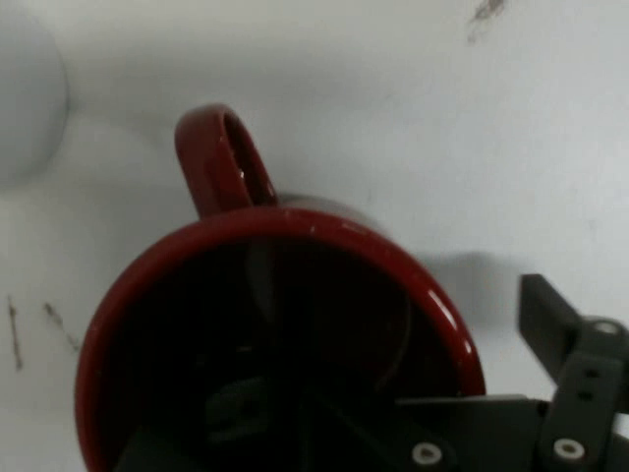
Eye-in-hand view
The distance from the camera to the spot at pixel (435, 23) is 20.4 centimeters.
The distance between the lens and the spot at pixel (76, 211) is 22.4 centimeters.
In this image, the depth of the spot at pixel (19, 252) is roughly 22.8 centimeters.
